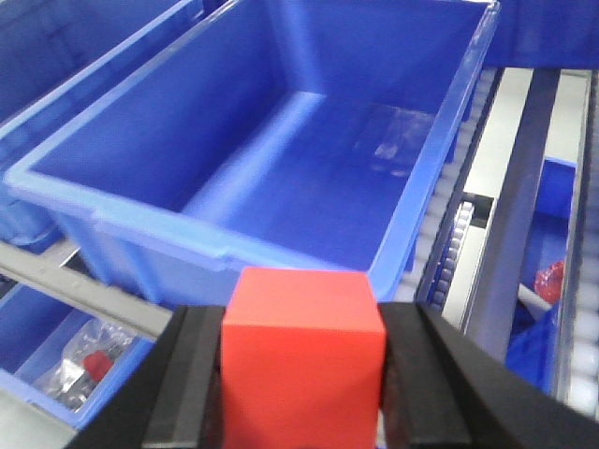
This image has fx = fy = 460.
Prompt: What's the camera's distance to the shelf at [511, 215]?
Response: 51.4 centimetres

Prompt: what is distance of the point at [323, 48] to the camera
Response: 71.5 centimetres

Prompt: From where this photo was taken, how far away is the point at [16, 236]?
Response: 55.2 centimetres

Prompt: Compare the point at [416, 344] with the point at [144, 163]: which one is closer to the camera?
Response: The point at [416, 344]

Prompt: Find the depth of the point at [289, 260].
Response: 31.2 centimetres

Prompt: How much distance separates the camera from the point at [20, 307]?
Response: 101.0 centimetres

Prompt: how about the point at [374, 342], is it farther than 20 centimetres from the camera
(Y/N)
Response: N

